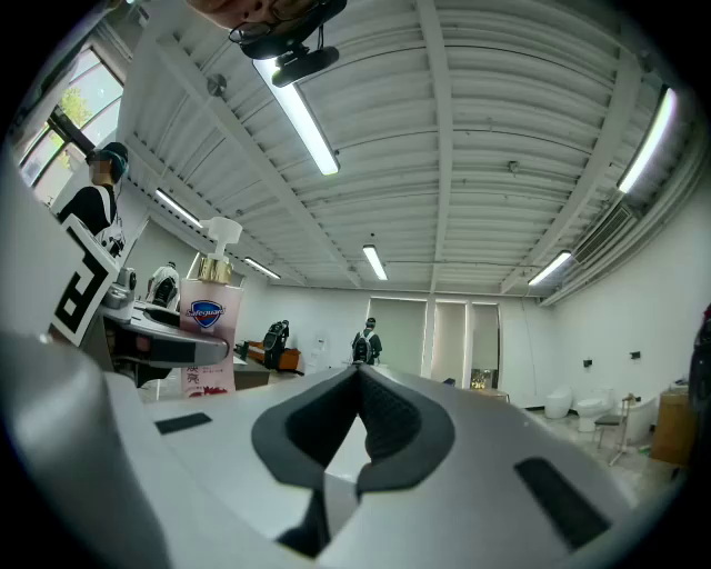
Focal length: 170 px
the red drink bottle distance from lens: Red drink bottle not visible
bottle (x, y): (209, 328)
